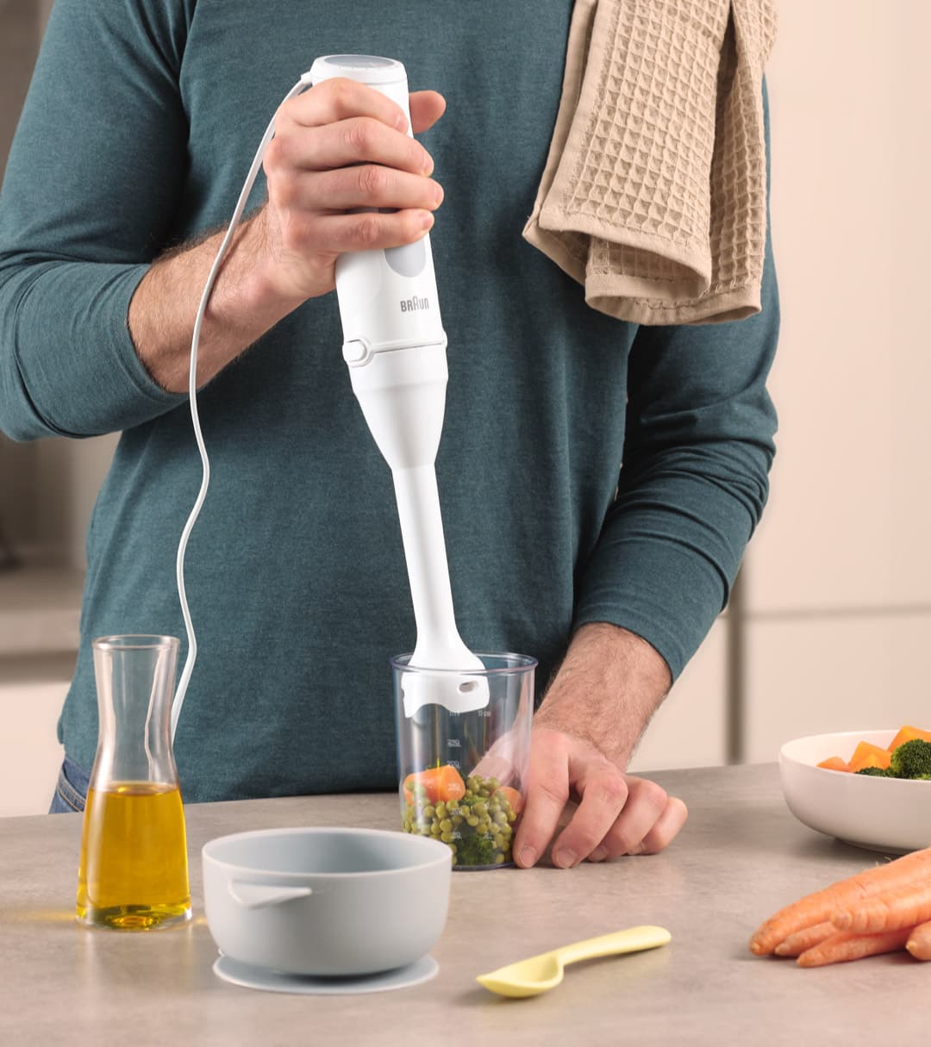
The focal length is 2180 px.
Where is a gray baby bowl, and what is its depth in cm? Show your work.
Location: (327, 900)
Edge pixels: (205, 897), (448, 900)
Apparent size = √((448 - 205)² + (900 - 897)²) = 243 px
True size ≈ 12.3 cm
Distance = focal length · true size / apparent size = 2180 · 12.3 / 243 = 110.3 cm
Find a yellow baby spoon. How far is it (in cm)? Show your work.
Location: (576, 952)
Edge pixels: (486, 987), (664, 929)
Apparent size = √((664 - 486)² + (987 - 929)²) = 187 px
True size ≈ 9.7 cm
Distance = focal length · true size / apparent size = 2180 · 9.7 / 187 = 113.1 cm
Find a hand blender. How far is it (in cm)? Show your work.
Location: (409, 415)
Edge pixels: (356, 54), (450, 709)
Apparent size = √((450 - 356)² + (709 - 54)²) = 662 px
True size ≈ 39.9 cm
Distance = focal length · true size / apparent size = 2180 · 39.9 / 662 = 131.4 cm
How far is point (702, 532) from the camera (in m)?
1.733
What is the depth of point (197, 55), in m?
1.613
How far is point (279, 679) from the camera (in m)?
1.620
